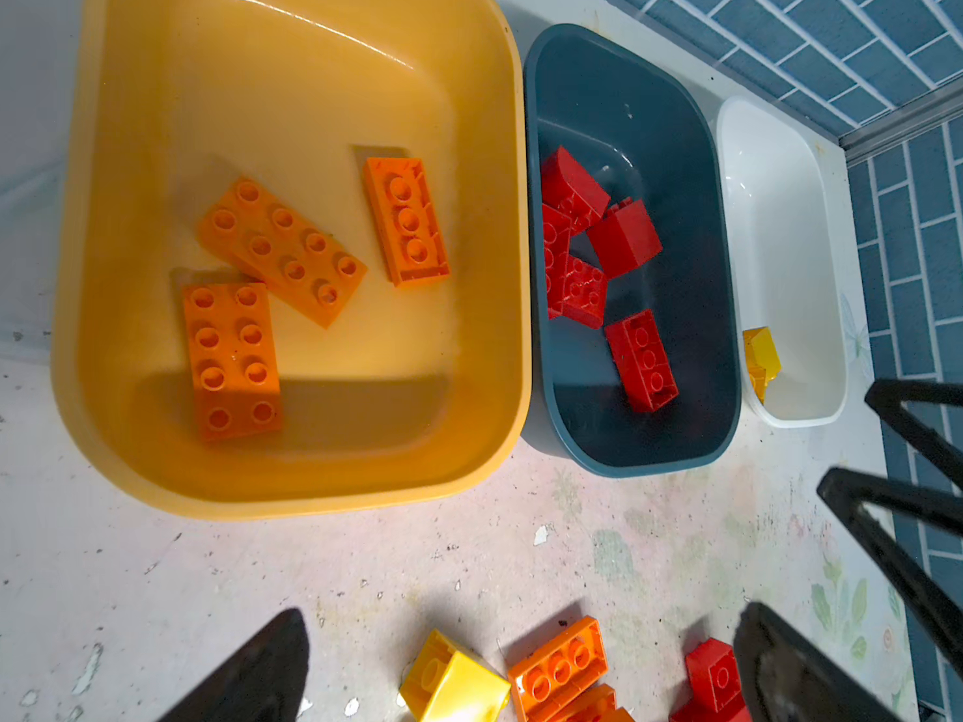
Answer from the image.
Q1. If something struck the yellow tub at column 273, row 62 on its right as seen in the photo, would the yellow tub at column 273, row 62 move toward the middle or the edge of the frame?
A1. the edge

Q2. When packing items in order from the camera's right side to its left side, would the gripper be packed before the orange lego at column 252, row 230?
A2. yes

